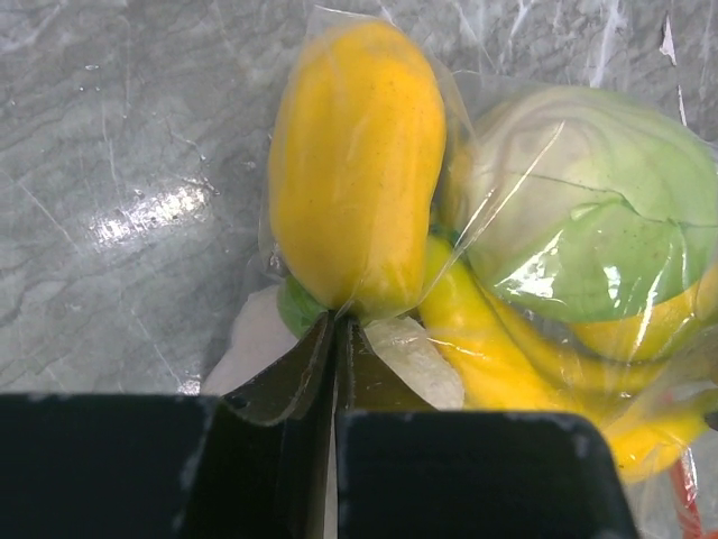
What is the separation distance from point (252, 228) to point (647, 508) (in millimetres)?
328

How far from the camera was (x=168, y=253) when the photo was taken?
196mm

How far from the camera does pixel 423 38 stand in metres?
0.209

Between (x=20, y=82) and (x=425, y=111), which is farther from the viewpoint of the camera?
(x=20, y=82)

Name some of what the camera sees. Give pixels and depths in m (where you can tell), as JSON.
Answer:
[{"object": "green leafy ball", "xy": [583, 213]}, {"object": "yellow oval fruit", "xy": [359, 168], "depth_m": 0.144}]

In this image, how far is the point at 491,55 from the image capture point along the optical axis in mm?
220

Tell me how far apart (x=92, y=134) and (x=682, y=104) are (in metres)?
0.312

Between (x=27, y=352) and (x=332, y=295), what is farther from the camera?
(x=27, y=352)

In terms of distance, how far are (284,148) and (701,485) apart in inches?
14.55

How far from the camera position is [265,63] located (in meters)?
0.194

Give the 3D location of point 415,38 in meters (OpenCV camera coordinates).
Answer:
(0.028, -0.112, 0.208)

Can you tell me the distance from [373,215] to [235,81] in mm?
103

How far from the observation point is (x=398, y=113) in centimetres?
14.8

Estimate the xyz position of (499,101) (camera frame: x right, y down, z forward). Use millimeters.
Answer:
(73, -88, 224)

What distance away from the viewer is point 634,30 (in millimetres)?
238

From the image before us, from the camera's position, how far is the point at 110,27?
0.176 metres

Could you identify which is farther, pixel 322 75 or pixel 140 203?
pixel 140 203

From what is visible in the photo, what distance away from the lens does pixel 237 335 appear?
0.206 meters
